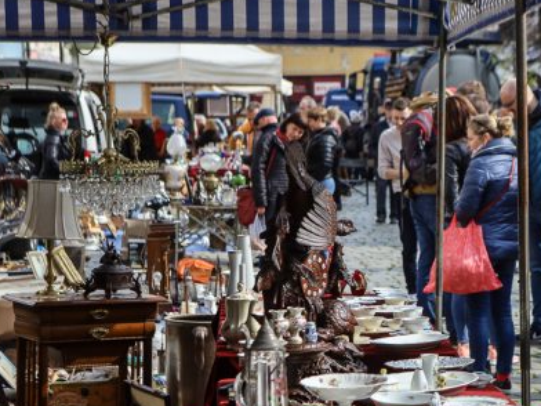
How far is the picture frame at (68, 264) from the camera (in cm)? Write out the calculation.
Edge pixels: (54, 247), (80, 287)
True span ~ 32.2 cm
Apparent span = sqrt((80 - 54)**2 + (287 - 247)**2) = 48 px
Focal length ~ 1330 px
Depth = focal length * true span / apparent span = 1330 * 32.2 / 48 = 892.2 cm
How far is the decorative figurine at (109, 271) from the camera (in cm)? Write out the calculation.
Edge pixels: (84, 285), (141, 285)
True span ~ 29.8 cm
Apparent span = 141 - 84 = 57 px
Depth = focal length * true span / apparent span = 1330 * 29.8 / 57 = 695.3 cm
